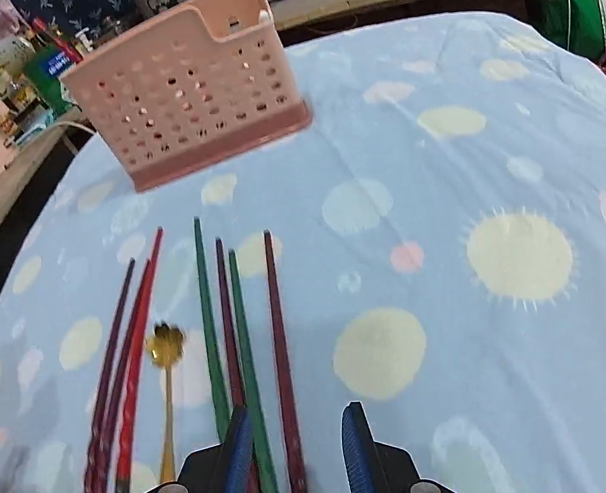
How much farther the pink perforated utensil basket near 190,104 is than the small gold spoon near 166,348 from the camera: 97 millimetres.
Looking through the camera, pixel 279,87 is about 328 millimetres away.
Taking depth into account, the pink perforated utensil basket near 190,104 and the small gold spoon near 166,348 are 207 millimetres apart.
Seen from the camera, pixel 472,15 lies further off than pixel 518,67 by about 142 millimetres.
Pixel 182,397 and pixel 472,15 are 586 millimetres apart.
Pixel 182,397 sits 202 millimetres from the camera.
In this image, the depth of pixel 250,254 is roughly 258 millimetres.
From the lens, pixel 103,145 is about 536 millimetres away.
